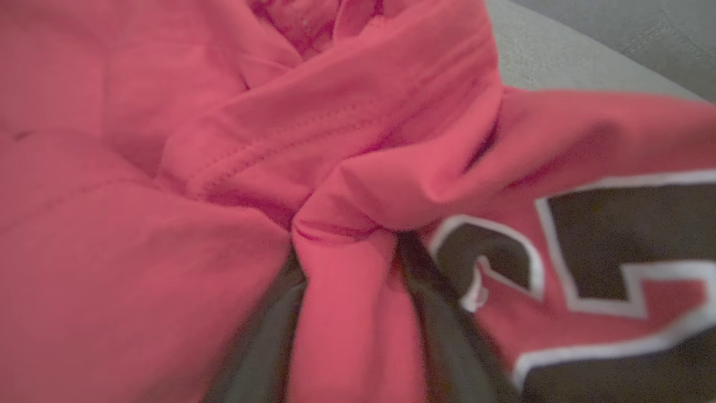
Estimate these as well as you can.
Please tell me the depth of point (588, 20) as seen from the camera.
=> 0.308 metres
